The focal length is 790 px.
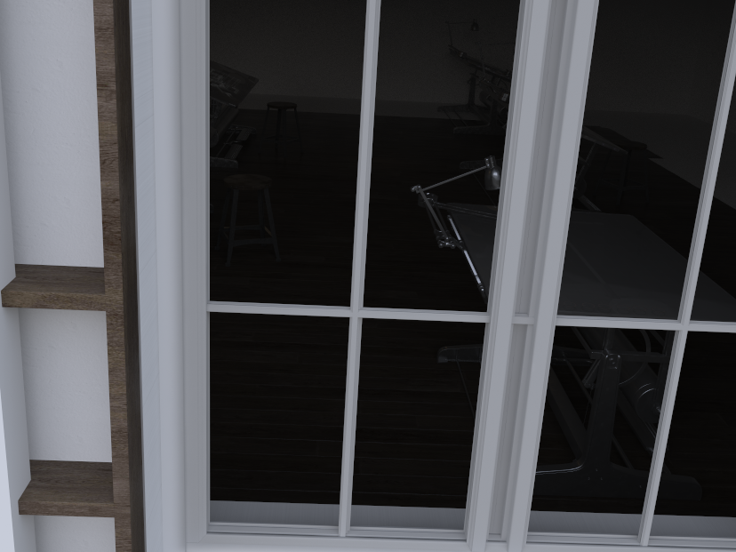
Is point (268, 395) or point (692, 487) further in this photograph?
point (268, 395)

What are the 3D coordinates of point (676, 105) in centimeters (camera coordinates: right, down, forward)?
(494, -273, 1249)

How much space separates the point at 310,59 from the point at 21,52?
11.1 meters

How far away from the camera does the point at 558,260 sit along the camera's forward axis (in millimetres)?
1482

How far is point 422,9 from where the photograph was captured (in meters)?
11.8

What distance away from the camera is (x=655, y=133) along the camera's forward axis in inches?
420

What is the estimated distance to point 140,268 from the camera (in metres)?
1.31

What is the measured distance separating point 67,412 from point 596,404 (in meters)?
1.93

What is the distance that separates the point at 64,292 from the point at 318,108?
10.1 m

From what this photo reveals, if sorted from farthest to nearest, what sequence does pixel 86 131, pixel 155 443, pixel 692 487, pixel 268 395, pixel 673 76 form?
pixel 673 76 → pixel 268 395 → pixel 692 487 → pixel 155 443 → pixel 86 131

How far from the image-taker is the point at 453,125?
34.1ft

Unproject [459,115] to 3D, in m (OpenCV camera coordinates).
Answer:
(1.32, -2.33, 11.28)

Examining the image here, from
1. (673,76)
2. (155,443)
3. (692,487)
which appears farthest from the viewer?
(673,76)

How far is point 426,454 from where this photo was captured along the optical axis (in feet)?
10.5

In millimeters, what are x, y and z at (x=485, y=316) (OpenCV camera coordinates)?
(228, 78, 1543)

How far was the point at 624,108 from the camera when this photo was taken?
12481 mm

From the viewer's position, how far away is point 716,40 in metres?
11.6

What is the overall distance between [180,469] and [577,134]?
1.01 meters

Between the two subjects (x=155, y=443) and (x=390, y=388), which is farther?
(x=390, y=388)

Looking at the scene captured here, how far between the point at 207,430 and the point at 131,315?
33 cm

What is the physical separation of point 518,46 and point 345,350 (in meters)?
2.79

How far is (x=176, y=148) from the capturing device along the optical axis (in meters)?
1.37

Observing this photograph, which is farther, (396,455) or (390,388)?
(390,388)
